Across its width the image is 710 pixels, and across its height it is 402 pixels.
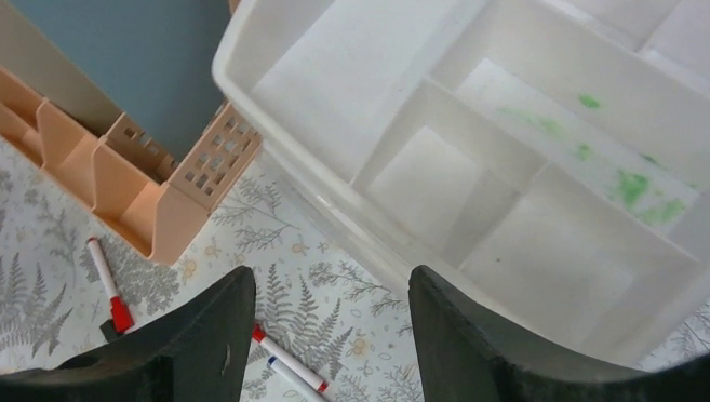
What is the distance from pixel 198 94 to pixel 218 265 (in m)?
0.162

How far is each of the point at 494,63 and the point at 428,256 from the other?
11.0 cm

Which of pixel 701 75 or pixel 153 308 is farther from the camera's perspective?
pixel 153 308

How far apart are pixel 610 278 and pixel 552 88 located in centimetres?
9.3

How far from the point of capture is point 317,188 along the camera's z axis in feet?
0.768

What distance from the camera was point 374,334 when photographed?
41.4 cm

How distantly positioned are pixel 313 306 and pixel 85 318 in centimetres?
23.3

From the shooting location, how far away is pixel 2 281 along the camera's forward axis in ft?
1.550

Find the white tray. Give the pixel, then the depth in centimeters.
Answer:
(337, 72), 25.9 centimeters

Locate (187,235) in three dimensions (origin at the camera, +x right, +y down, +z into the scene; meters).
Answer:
(-0.164, 0.033, 0.450)

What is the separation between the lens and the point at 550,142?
0.756 ft

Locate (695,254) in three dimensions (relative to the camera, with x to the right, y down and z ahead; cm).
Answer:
(12.6, 2.0, 17.7)

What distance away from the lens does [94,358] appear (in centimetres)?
7.5

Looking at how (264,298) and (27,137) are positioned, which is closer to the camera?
(264,298)

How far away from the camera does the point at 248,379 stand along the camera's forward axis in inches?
16.33

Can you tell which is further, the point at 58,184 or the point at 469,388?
the point at 58,184

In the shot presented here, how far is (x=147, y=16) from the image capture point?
0.929ft

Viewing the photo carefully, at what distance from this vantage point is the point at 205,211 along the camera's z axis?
454 millimetres
